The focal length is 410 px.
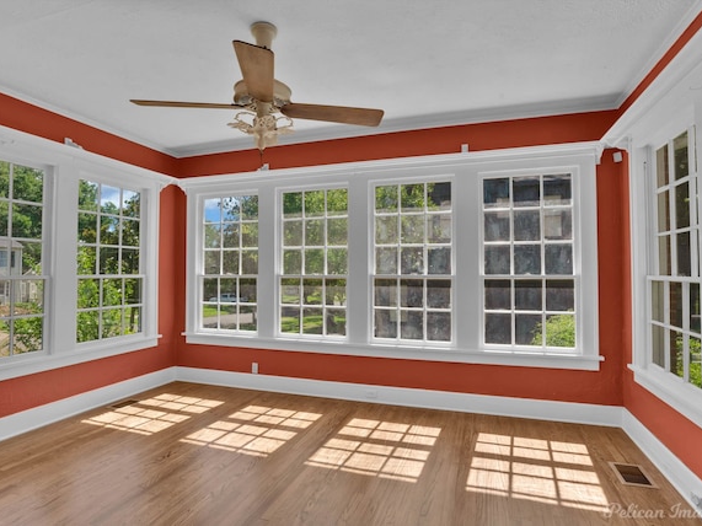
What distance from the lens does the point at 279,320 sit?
4.94 metres

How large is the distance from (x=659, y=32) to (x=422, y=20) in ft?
5.12

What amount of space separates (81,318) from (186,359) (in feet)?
4.63

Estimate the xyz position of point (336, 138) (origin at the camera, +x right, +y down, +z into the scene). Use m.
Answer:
(-0.17, -1.40, 4.62)

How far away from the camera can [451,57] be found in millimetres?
2997

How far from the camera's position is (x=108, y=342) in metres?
4.48

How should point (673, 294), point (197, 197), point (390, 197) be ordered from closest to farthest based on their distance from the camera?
point (673, 294)
point (390, 197)
point (197, 197)

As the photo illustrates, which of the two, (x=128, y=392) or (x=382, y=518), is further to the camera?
(x=128, y=392)

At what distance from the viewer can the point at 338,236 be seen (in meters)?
4.72

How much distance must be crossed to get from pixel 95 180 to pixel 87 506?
3201 mm

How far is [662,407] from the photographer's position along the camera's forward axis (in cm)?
296

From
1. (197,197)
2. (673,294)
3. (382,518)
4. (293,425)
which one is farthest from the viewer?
(197,197)

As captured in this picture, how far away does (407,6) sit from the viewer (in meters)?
2.40

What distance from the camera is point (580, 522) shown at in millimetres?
2338

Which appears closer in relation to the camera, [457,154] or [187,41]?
[187,41]

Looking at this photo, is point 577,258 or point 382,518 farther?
point 577,258

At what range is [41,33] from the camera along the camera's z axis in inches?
105

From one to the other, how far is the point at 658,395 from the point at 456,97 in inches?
111

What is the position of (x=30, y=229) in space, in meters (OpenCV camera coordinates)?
(-2.92, -0.31, 3.73)

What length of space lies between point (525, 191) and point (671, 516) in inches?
108

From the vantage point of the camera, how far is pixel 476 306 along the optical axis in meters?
4.14

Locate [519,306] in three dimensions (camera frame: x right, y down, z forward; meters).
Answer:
(1.65, 0.43, 4.07)

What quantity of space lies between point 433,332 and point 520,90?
7.93ft
